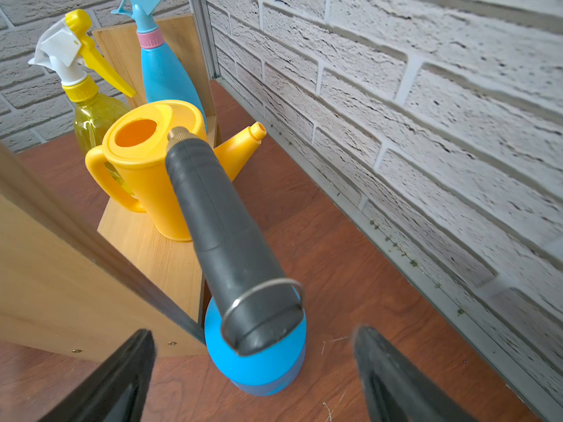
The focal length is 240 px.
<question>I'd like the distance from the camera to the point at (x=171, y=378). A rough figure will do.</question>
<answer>Roughly 0.26 m.</answer>
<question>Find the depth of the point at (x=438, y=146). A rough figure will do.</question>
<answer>Roughly 0.26 m.</answer>
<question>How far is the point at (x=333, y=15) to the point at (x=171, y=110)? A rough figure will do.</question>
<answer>Roughly 0.23 m.</answer>
